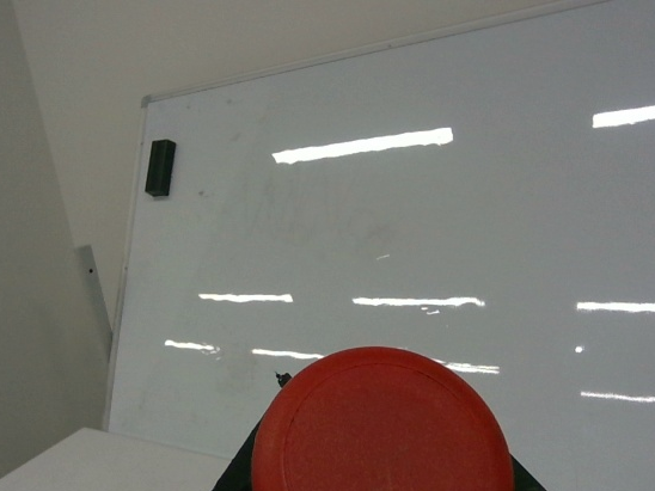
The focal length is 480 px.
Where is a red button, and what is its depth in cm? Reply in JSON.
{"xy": [383, 466], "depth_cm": 6.7}
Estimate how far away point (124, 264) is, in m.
1.09
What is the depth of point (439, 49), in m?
0.81
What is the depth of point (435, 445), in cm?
6.9
